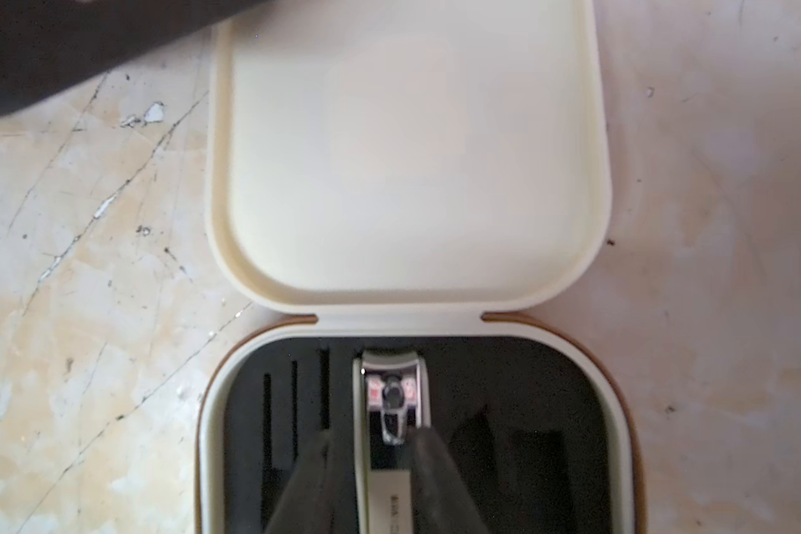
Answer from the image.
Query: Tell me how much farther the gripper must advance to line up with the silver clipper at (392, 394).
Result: Roughly 2.3 centimeters
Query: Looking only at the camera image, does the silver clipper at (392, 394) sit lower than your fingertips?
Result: No
